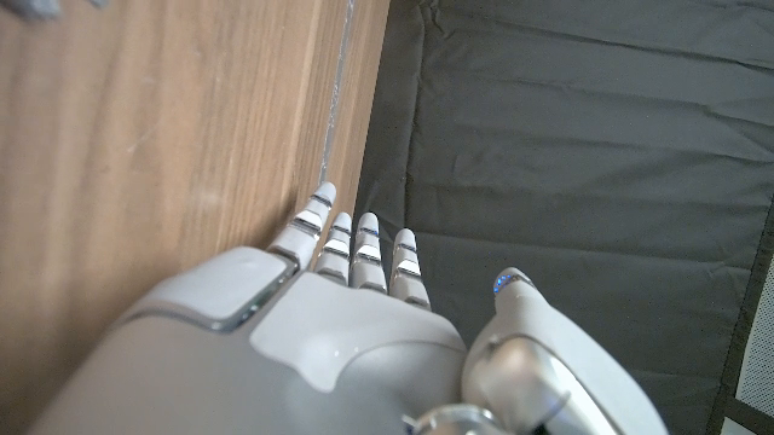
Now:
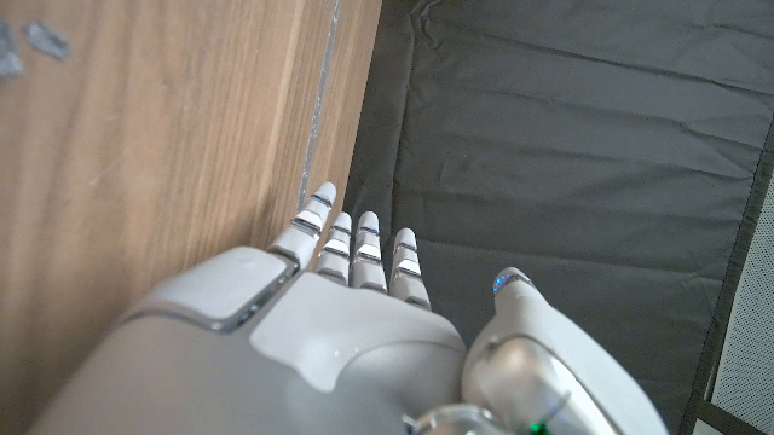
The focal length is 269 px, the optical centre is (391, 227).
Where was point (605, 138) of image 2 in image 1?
[624, 125]
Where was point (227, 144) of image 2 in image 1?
[256, 124]
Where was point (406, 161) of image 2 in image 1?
[419, 154]
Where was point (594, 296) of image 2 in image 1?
[615, 288]
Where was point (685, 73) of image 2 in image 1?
[707, 54]
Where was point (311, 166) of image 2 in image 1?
[329, 156]
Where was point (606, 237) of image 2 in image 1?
[627, 227]
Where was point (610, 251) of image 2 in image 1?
[631, 242]
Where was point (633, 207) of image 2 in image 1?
[654, 195]
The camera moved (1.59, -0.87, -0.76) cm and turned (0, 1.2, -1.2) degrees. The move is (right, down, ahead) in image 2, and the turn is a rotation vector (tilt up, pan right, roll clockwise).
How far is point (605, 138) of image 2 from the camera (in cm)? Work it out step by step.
In image 1: (624, 125)
Lens distortion: small
Without the rotation = (624, 125) rotated by (0, -1.2, 1.2) degrees = (616, 132)
Shift in x = 616 - 605 = 11 px
Pixels from centre = 616 - 391 = 225 px
Depth = (focal length × move right - pixels from centre × move ahead) / shift = (269 × 1.59 - 225 × (-0.76)) / 11 = (427.71 - (-171)) / 11 = 598.71 / 11 = 54.4 cm
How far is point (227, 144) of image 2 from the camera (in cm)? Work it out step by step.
In image 1: (256, 124)
Lens distortion: small, but non-square pixels can throw off triangulation
Estimated depth ≈ 13.8 cm
